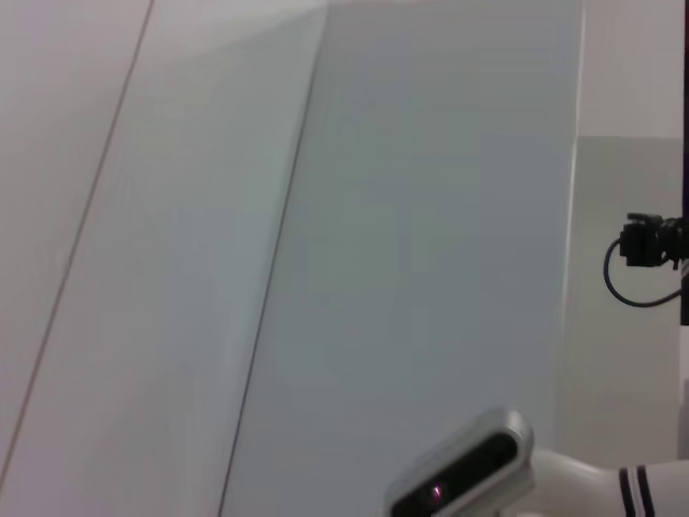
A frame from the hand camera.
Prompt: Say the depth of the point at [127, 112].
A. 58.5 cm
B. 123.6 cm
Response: A.

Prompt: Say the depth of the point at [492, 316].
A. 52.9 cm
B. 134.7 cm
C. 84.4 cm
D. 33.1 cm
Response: C.

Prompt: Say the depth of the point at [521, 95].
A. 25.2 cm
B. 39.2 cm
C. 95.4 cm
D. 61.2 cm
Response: C.

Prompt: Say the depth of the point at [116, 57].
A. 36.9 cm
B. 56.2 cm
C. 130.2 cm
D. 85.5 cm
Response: B.

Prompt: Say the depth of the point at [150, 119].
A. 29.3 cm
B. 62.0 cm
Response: B.

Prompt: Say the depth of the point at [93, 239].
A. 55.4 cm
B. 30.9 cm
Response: A.

